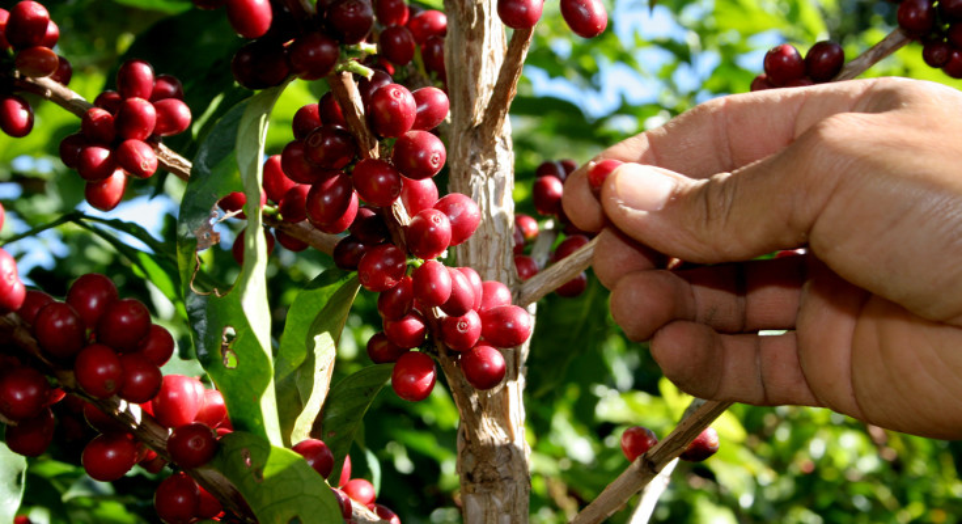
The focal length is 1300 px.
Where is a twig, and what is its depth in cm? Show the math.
Location: (81, 109)
Endpoints: (16, 77), (189, 170)
Span in pixels = sqrt((189 - 16)^2 + (170 - 77)^2) = 196 px
Real span ≈ 6.3 cm
Distance = focal length * real span / span in pixels = 1300 * 6.3 / 196 = 41.8 cm
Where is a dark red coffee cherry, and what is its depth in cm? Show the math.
Location: (59, 330)
Endpoints: (49, 304), (71, 358)
Span in pixels = sqrt((71 - 49)^2 + (358 - 304)^2) = 58 px
Real span ≈ 1.5 cm
Distance = focal length * real span / span in pixels = 1300 * 1.5 / 58 = 33.6 cm
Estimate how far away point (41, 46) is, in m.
0.410
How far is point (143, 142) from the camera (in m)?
0.411
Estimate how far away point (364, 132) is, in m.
0.360
